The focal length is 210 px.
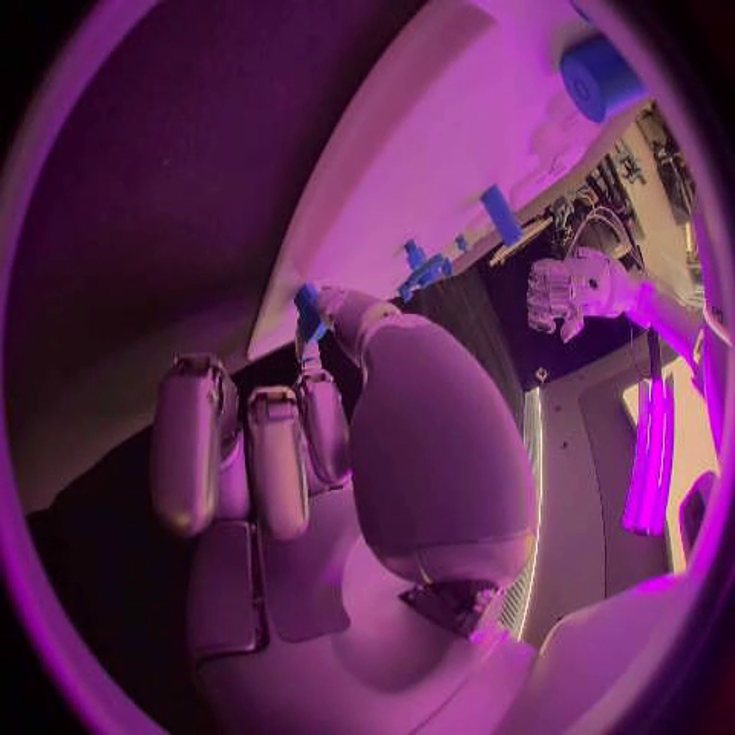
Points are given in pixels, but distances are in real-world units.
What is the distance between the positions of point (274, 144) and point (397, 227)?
7.2 cm

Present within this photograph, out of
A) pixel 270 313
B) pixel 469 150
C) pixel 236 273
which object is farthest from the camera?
pixel 270 313

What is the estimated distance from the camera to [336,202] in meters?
0.067

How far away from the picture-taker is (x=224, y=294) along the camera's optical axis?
0.094m

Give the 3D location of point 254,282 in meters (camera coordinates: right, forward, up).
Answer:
(-0.060, 0.104, 0.038)

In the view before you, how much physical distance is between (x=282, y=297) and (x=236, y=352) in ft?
0.234

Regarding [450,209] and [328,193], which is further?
[450,209]

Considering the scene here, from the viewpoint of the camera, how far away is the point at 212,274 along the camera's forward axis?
0.078 meters

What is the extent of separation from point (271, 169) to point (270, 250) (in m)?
0.039

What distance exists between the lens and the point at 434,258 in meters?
0.249

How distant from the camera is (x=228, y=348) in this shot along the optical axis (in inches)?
5.65

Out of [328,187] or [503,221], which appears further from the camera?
[503,221]

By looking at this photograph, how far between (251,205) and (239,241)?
0.016 m

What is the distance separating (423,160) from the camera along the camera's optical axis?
6.2 cm

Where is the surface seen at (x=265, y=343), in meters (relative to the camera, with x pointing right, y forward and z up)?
(-0.085, 0.171, 0.016)

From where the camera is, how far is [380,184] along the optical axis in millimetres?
65

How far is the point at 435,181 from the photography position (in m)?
0.078

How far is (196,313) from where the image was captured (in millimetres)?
89

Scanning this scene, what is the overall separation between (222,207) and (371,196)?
5.5 cm

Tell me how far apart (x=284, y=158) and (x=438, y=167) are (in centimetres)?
6.3

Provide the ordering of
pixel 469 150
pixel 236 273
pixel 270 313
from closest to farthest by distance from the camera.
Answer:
pixel 469 150 < pixel 236 273 < pixel 270 313

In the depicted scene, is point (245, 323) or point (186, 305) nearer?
point (186, 305)

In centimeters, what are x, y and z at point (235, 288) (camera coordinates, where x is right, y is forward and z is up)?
(-6.9, 9.6, 3.4)
